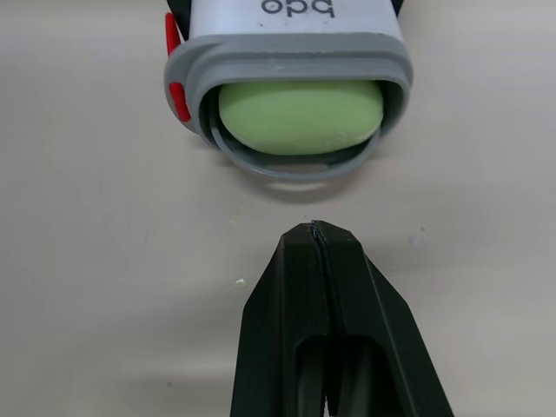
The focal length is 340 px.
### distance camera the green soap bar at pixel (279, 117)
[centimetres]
Around 9.8 cm.

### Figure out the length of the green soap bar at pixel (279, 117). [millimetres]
Around 48 mm.

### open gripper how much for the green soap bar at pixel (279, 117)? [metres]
Around 0.022 m.

